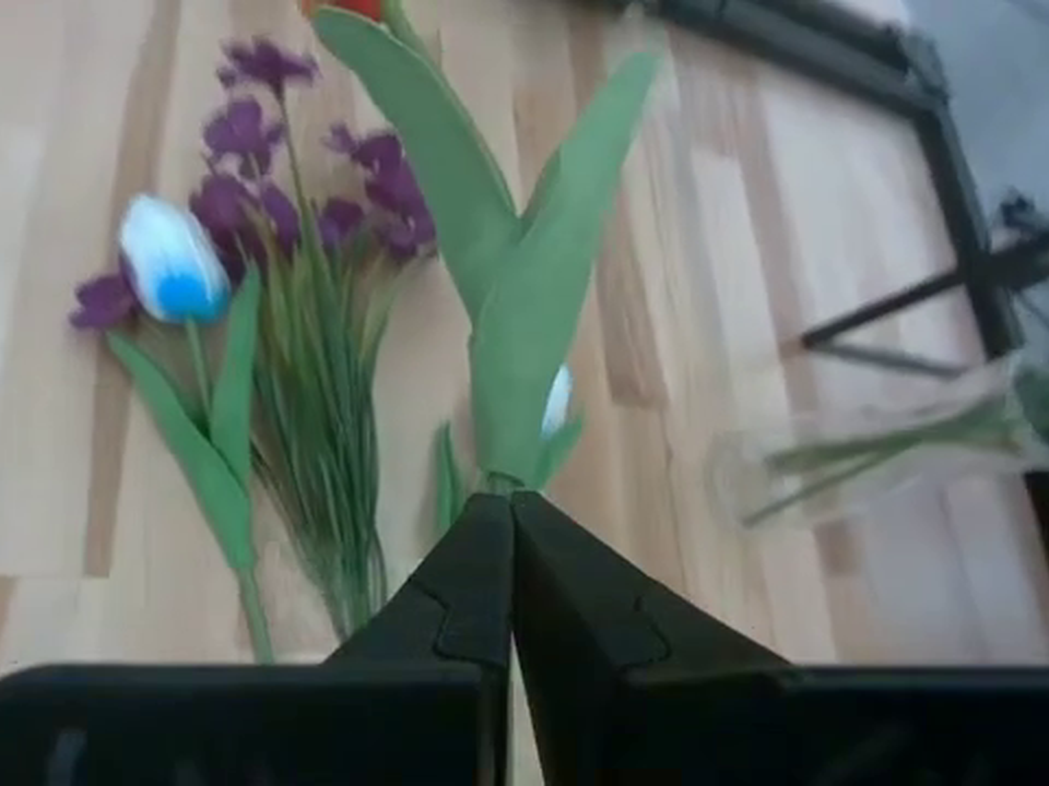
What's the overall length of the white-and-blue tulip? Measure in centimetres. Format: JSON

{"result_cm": 5.0}

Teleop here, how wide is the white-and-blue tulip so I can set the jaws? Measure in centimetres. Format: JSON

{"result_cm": 3.2}

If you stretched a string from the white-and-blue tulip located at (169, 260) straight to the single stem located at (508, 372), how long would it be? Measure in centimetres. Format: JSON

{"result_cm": 17.7}

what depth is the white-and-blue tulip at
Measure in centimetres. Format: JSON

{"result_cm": 25.1}

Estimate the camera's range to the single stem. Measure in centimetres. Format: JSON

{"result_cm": 11.7}

